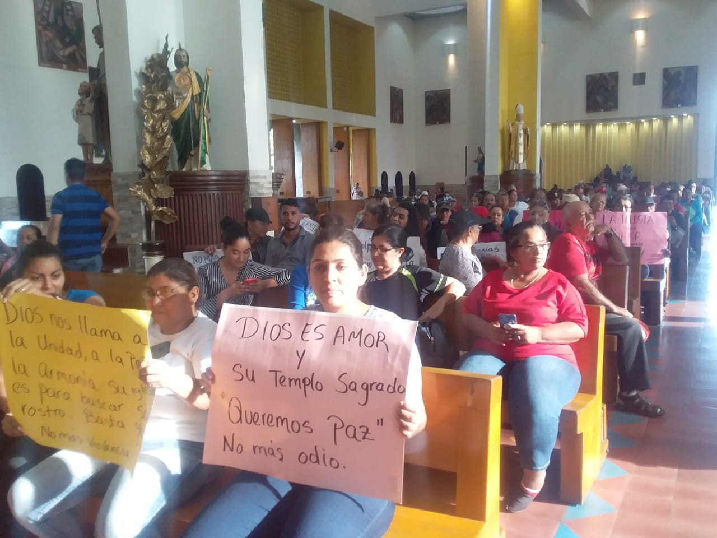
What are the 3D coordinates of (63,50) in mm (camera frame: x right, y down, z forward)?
(-6372, -4714, 13000)

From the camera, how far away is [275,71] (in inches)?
651

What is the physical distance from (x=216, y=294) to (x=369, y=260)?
3.90 feet

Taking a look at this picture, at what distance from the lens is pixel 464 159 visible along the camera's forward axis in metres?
22.5

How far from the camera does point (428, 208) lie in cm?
666

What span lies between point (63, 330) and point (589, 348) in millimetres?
2324

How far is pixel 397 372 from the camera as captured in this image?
5.13ft

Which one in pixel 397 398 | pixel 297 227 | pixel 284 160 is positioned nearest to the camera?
pixel 397 398

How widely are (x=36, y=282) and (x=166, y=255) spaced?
4556 millimetres

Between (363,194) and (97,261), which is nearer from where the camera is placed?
(97,261)

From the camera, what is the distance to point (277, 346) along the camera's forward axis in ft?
5.54

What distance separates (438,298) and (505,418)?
28.9 inches

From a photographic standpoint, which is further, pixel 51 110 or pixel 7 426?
pixel 51 110

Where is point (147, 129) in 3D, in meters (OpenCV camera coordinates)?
(-2.31, -1.53, 6.57)

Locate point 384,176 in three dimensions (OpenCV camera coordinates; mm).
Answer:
(900, -3185, 20797)

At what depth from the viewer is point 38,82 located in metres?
12.5

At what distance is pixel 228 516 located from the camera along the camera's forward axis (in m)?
1.65

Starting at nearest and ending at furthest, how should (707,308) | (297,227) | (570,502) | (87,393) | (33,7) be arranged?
1. (87,393)
2. (570,502)
3. (297,227)
4. (707,308)
5. (33,7)

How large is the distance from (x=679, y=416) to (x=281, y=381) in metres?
3.07

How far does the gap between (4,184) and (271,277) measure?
1063 centimetres

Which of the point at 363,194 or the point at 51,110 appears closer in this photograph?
the point at 51,110

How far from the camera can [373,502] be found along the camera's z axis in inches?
65.7

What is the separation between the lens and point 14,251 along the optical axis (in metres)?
5.41
